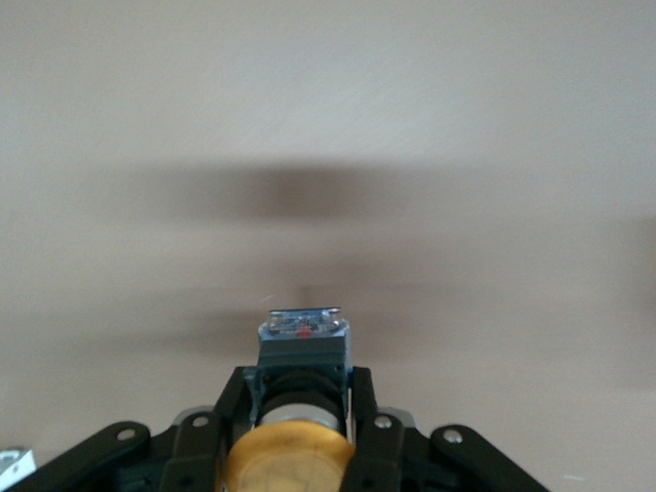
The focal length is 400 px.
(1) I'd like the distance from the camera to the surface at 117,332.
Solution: 22.8 cm
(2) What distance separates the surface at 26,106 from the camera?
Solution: 20.0 cm
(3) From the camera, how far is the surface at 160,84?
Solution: 20.0 cm
